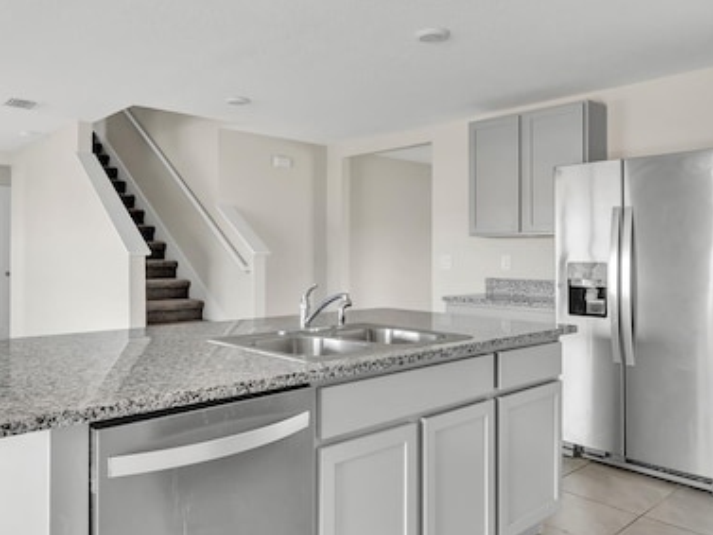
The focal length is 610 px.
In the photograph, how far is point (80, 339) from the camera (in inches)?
78.9

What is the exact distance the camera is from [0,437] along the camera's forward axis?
1.05 meters

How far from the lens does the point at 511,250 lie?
4839mm

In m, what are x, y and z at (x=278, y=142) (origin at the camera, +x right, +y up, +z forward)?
(-0.78, 1.23, 5.89)

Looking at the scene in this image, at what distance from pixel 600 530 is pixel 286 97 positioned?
3199 millimetres

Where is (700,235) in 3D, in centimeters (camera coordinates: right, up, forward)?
(172, 17, 330)

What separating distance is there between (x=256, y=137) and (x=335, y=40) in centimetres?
268

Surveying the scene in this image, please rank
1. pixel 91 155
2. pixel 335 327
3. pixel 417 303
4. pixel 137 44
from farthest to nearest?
1. pixel 417 303
2. pixel 91 155
3. pixel 137 44
4. pixel 335 327

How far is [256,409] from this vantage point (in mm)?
1464

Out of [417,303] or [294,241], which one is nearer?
[294,241]

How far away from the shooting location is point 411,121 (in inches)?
202

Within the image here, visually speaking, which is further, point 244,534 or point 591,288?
point 591,288

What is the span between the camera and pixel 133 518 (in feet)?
4.07

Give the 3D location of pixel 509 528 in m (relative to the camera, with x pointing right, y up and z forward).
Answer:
(0.56, -0.97, 2.35)

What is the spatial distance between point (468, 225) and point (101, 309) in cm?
301

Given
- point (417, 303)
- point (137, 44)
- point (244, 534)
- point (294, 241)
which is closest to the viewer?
point (244, 534)

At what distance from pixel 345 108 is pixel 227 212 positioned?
1.39 m

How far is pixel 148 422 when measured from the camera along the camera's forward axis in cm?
125

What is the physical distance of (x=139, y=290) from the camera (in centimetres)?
427

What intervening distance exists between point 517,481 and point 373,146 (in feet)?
13.4

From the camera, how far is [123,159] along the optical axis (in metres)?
7.01

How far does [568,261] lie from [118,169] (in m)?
5.18

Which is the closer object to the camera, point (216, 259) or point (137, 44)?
point (137, 44)
